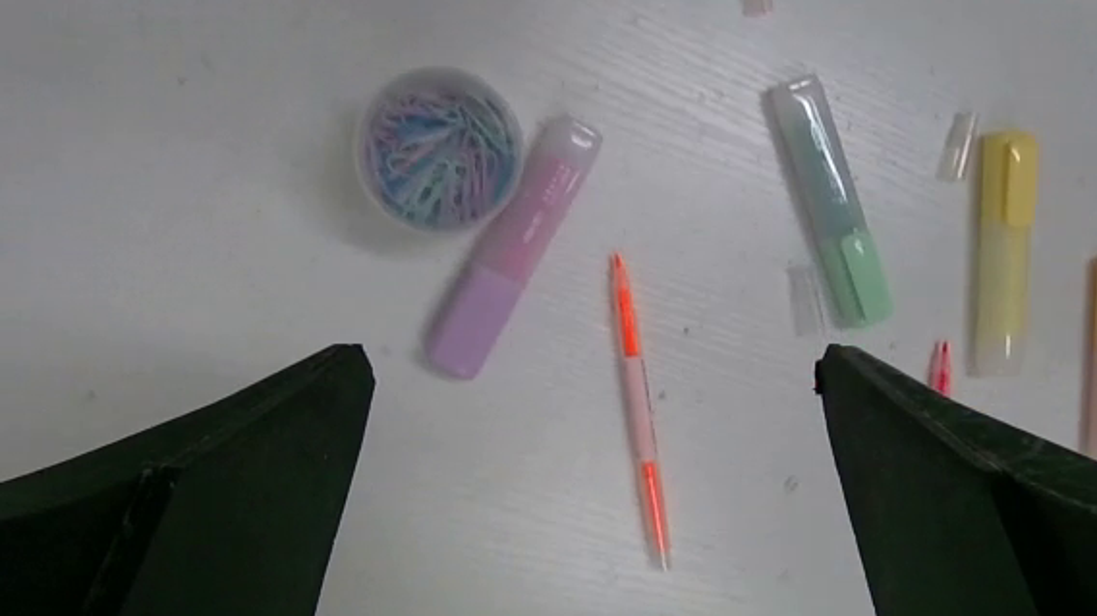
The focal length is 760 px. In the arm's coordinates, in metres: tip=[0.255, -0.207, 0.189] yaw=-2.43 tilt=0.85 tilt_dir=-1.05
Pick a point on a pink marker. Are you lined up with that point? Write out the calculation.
Pink marker: pixel (512, 246)
Where the gripper would land if lowered straight down: (521, 292)
Offset right in the picture ≈ -0.004 m
Offset up in the picture ≈ 0.020 m
Picture right, in the arm's axes = (cos(yaw), sin(yaw)) = (cos(-2.43), sin(-2.43)) = (-0.757, -0.653)
Picture up, in the arm's axes = (-sin(yaw), cos(yaw)) = (0.653, -0.757)
Move = offset right × picture right + offset up × picture up = -0.004 × (-0.757, -0.653) + 0.020 × (0.653, -0.757) = (0.016, -0.013) m
New position = tip + move = (0.255, -0.207) + (0.016, -0.013) = (0.271, -0.220) m
Length of the move = √(0.016² + (-0.013)²) = 0.021 m
Lined up (within 0.02 m)? 0.021 ≥ 0.02, so no
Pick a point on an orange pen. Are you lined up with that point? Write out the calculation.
Orange pen: pixel (624, 309)
Where the gripper would land if lowered straight down: (521, 292)
Offset right in the picture ≈ 0.045 m
Offset up in the picture ≈ -0.009 m
Picture right, in the arm's axes = (cos(yaw), sin(yaw)) = (cos(-2.43), sin(-2.43)) = (-0.757, -0.653)
Picture up, in the arm's axes = (-sin(yaw), cos(yaw)) = (0.653, -0.757)
Move = offset right × picture right + offset up × picture up = 0.045 × (-0.757, -0.653) + (-0.009) × (0.653, -0.757) = (-0.040, -0.023) m
New position = tip + move = (0.255, -0.207) + (-0.040, -0.023) = (0.215, -0.230) m
Length of the move = √((-0.040)² + (-0.023)²) = 0.046 m
Lined up (within 0.02 m)? 0.046 ≥ 0.02, so no
